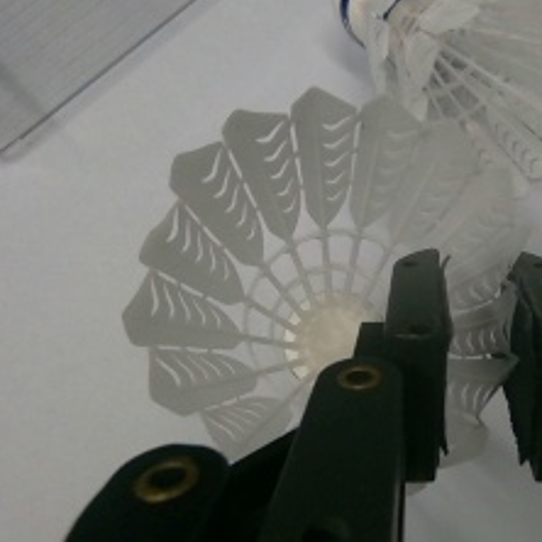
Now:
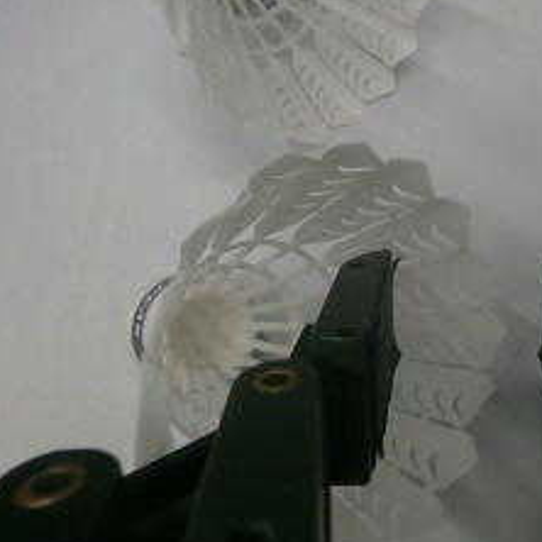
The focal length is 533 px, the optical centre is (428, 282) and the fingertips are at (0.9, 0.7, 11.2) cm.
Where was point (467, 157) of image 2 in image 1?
out of view
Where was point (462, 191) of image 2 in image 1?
out of view
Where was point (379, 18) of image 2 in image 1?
out of view
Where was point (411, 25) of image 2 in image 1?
out of view
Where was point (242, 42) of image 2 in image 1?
[422, 108]
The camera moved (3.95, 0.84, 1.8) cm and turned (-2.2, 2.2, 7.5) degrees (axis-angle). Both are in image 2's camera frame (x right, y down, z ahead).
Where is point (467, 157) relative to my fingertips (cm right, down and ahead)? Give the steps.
Same point in image 1: out of view, so can't triangulate
Estimated depth ≈ 13.9 cm
Right of the camera = (x − centre x) × depth / focal length = (467 − 428) × 13.9 / 533 = 1.0 cm
Down from the camera = (y − centre y) × depth / focal length = (157 − 282) × 13.9 / 533 = -3.3 cm
Offset = (right, down, depth) − fingertips = (1.0, -3.3, 13.9) − (0.9, 0.7, 11.2) = (0.1, -4.0, 2.7) cm
Would closing now pinch that exact spot? no
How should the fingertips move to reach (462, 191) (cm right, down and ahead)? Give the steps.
Same point in image 1: out of view, so can't triangulate
Estimated depth ≈ 13.4 cm
Right of the camera = (x − centre x) × depth / focal length = (462 − 428) × 13.4 / 533 = 0.9 cm
Down from the camera = (y − centre y) × depth / focal length = (191 − 282) × 13.4 / 533 = -2.3 cm
Offset = (right, down, depth) − fingertips = (0.9, -2.3, 13.4) − (0.9, 0.7, 11.2) = (0.0, -3.0, 2.2) cm
Would closing now pinch that exact spot? no
